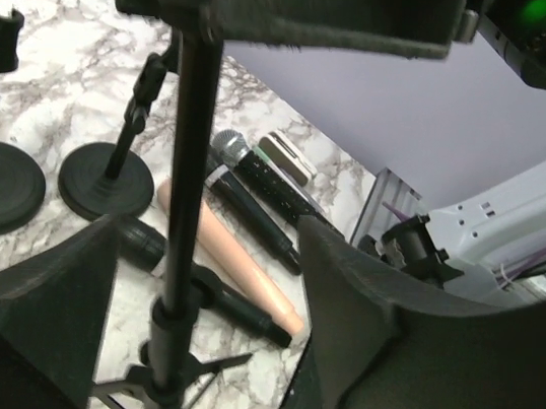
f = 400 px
Input: whats the distance to the small black tripod stand located at 105,179 from the gripper fingers
I need it in inches. Return JSON.
Output: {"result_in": 13.3}
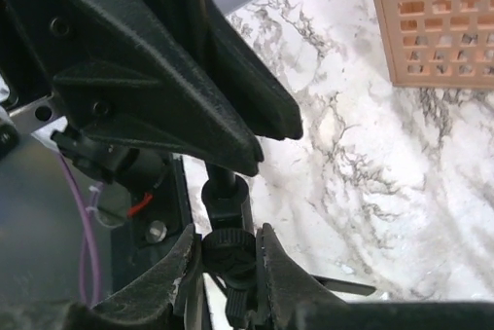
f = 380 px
Input: whats the distance to the peach lattice basket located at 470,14 from the gripper fingers
I need it in inches. Return JSON.
Output: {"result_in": 11.4}
